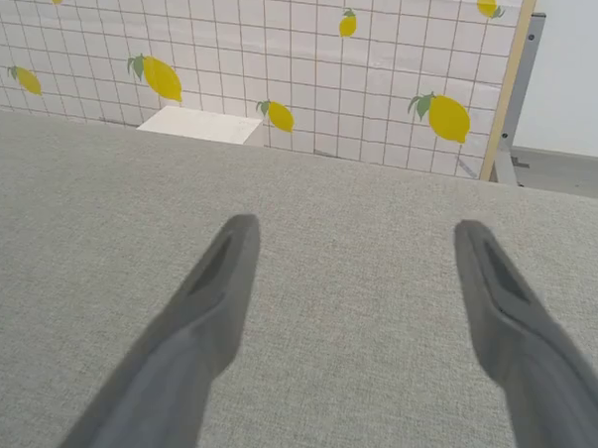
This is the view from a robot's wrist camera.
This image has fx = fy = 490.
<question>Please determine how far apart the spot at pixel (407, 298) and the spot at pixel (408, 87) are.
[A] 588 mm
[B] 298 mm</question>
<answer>A</answer>
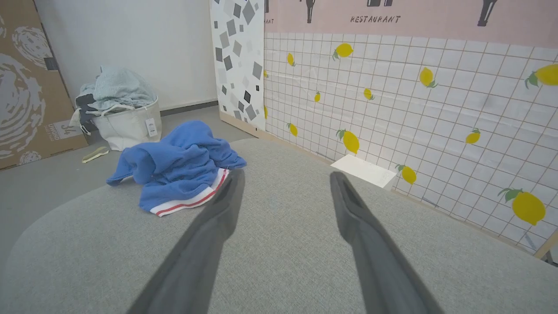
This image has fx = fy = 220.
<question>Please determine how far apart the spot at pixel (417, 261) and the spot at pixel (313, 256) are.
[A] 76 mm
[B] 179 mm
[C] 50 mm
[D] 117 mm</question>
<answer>D</answer>
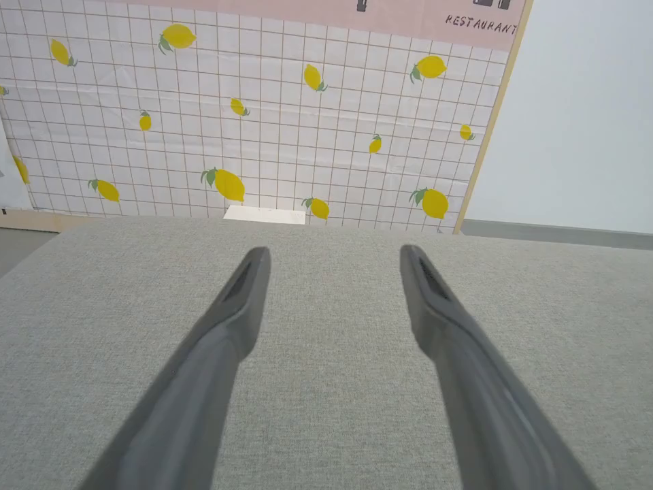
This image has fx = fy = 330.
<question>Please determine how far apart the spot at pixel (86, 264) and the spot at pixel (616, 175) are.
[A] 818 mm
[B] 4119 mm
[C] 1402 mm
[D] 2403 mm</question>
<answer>C</answer>
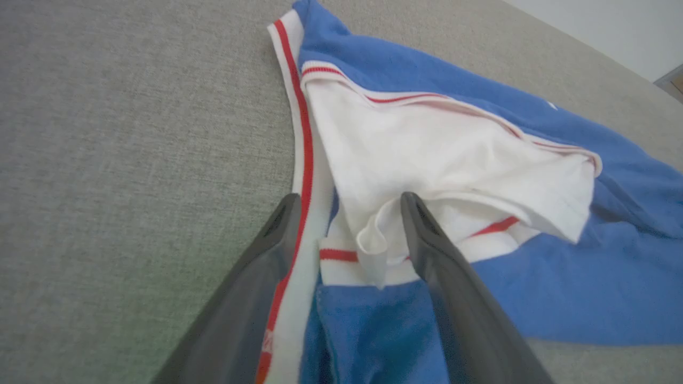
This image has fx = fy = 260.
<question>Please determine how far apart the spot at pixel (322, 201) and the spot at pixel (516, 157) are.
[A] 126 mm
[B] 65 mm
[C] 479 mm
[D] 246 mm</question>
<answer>A</answer>
